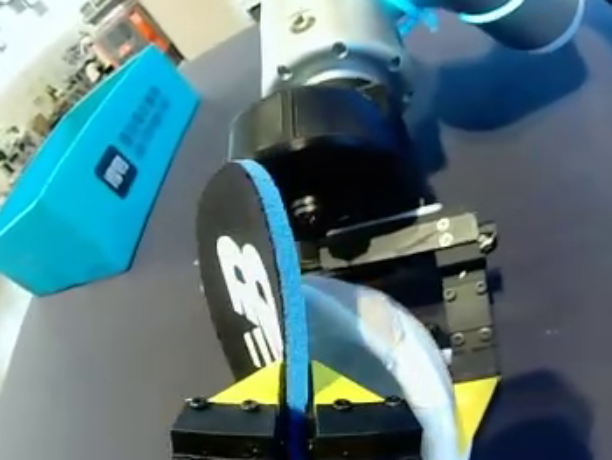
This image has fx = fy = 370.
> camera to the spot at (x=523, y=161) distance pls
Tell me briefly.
Maybe 23.3cm.
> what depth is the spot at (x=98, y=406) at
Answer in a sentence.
The depth is 29.7cm.
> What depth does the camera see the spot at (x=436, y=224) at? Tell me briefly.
Somewhere near 15.5cm.
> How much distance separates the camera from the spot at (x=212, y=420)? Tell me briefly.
Close to 7.9cm.
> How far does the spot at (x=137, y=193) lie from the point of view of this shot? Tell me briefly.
Approximately 44.5cm.
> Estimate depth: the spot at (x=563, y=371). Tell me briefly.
Around 14.9cm.
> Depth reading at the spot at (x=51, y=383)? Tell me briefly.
Roughly 35.7cm.
